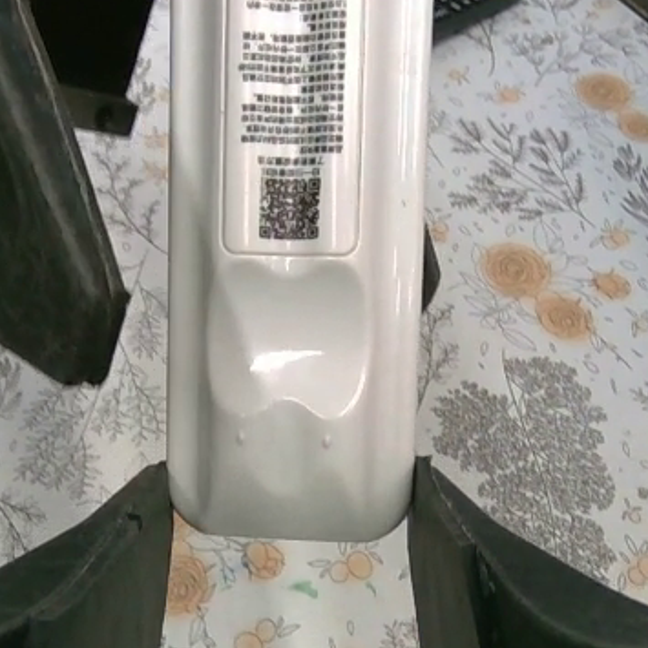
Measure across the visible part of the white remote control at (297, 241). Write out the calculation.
Physical size ≈ 4.6 cm
Endpoints: (171, 241), (423, 242)
Apparent size = √((423 − 171)² + (242 − 241)²) = 252 px
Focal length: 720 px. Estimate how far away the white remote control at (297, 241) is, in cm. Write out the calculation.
Depth = focal length × physical size / apparent size = 720 × 4.6 / 252 = 13.1 cm
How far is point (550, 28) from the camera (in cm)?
53.4
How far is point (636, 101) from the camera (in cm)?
49.0
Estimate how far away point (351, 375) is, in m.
0.131
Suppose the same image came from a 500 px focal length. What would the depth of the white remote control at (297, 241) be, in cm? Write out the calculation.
Depth = focal length × physical size / apparent size = 500 × 4.6 / 252 = 9.1 cm
